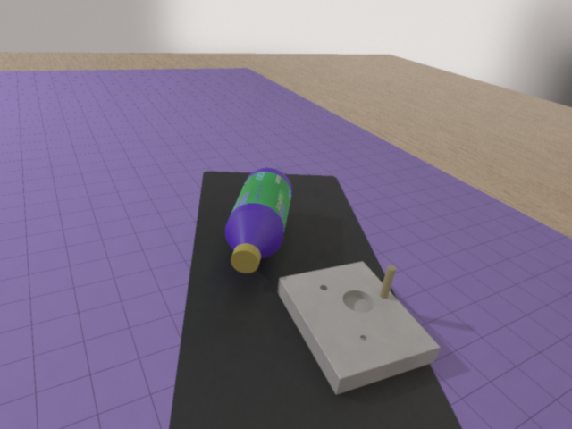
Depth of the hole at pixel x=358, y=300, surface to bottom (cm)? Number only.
0.9
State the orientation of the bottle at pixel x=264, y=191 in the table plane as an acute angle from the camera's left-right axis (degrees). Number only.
84
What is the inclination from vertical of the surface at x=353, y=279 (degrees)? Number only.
90
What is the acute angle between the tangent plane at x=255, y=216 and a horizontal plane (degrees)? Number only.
32
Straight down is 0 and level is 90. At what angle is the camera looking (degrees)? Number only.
59
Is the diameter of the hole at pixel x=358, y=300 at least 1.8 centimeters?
Yes
